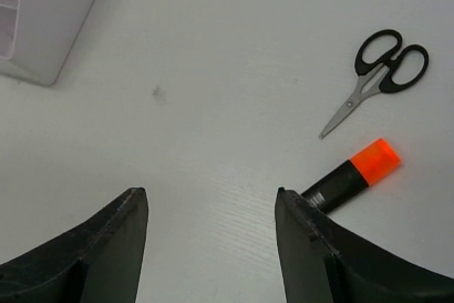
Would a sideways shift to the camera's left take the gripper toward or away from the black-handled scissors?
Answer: Away from
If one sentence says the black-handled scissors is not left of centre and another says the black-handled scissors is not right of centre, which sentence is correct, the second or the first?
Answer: The first
